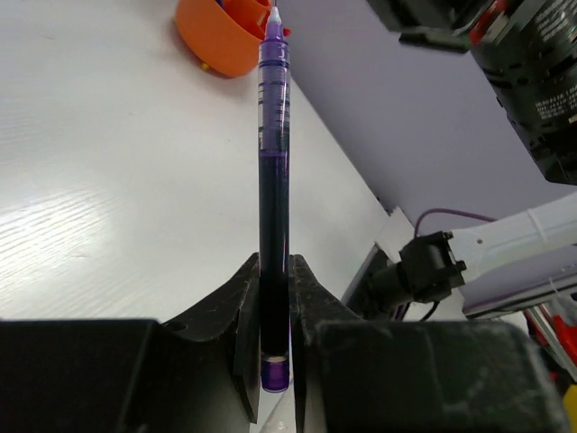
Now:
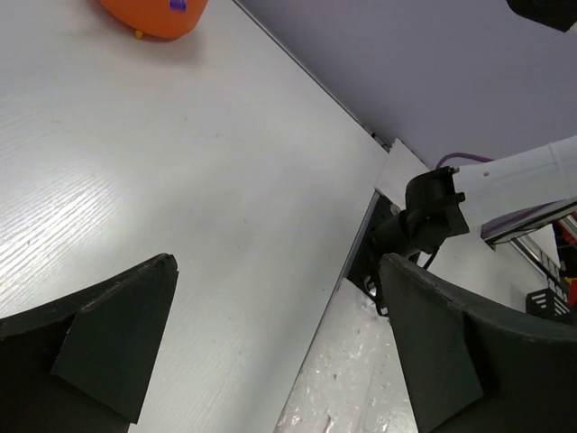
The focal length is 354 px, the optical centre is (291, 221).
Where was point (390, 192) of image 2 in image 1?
[387, 249]
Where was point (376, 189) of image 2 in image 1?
[376, 243]
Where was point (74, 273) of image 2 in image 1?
[118, 238]
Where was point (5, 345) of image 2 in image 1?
on the gripper
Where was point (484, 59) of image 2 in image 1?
[482, 152]
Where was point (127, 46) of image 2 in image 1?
[193, 73]
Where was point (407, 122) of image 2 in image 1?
[410, 193]
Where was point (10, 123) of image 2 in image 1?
[94, 104]
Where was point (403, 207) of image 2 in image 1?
[397, 266]
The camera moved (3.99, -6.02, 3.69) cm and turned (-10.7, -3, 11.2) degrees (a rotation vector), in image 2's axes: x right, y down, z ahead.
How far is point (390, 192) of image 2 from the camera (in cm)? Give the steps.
In image 1: (387, 249)
Lens distortion: small
Corrected for the turn = (387, 249) rotated by (10.7, 3, -11.2) degrees = (405, 161)
Shift in y = 161 − 192 = -31 px
Pixels from centre = 161 − 221 = -60 px
Depth = (focal length × move down − pixels from centre × move ahead) ÷ shift = (354 × (-6.02) − (-60) × 3.69) ÷ (-31) = (-2131.08 − (-221.4)) ÷ (-31) = -1909.68 ÷ (-31) = 61.6 cm
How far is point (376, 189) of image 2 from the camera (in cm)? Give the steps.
In image 1: (376, 243)
Lens distortion: small
Corrected for the turn = (376, 243) rotated by (10.7, 3, -11.2) degrees = (393, 158)
Shift in y = 158 − 189 = -31 px
Pixels from centre = 158 − 221 = -63 px
Depth = (focal length × move down − pixels from centre × move ahead) ÷ shift = (354 × (-6.02) − (-63) × 3.69) ÷ (-31) = (-2131.08 − (-232.47)) ÷ (-31) = -1898.61 ÷ (-31) = 61.2 cm
